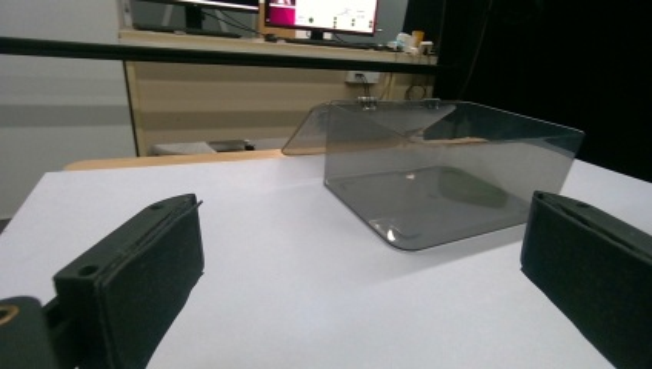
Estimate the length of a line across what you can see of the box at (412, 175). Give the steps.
True size: about 25.4 cm
Edges: (325, 175), (565, 175)
Size in pixels = 565 - 325 = 240 px
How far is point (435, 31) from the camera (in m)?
1.935
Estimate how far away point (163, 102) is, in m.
1.329
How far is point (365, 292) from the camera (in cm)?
23.7
